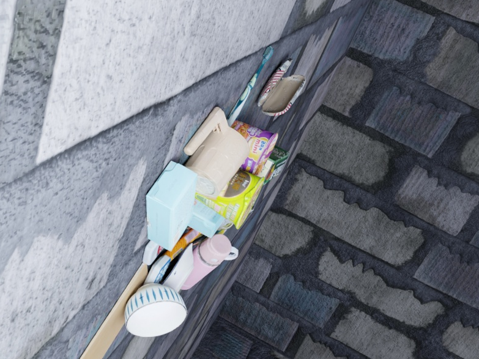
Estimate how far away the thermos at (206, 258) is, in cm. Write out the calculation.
Edges: (180, 288), (238, 250)
Actual size across the line of sight: about 16.0 cm
Size in pixels = sqrt((238 - 180)^2 + (288 - 250)^2) = 69 px
Focal length: about 560 px
Depth = focal length * actual size / size in pixels = 560 * 16.0 / 69 = 129.9 cm
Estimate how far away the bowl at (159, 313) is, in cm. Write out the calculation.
Edges: (124, 310), (187, 310)
Actual size across the line of sight: about 11.8 cm
Size in pixels = 187 - 124 = 63 px
Depth = focal length * actual size / size in pixels = 560 * 11.8 / 63 = 104.9 cm
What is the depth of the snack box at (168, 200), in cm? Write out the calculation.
Edges: (192, 170), (149, 239)
Actual size across the line of sight: about 13.3 cm
Size in pixels = sqrt((192 - 149)^2 + (239 - 170)^2) = 81 px
Depth = focal length * actual size / size in pixels = 560 * 13.3 / 81 = 92.0 cm
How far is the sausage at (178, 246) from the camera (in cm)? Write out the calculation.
Edges: (166, 256), (196, 230)
Actual size across the line of sight: about 8.3 cm
Size in pixels = sqrt((196 - 166)^2 + (256 - 230)^2) = 40 px
Depth = focal length * actual size / size in pixels = 560 * 8.3 / 40 = 116.2 cm
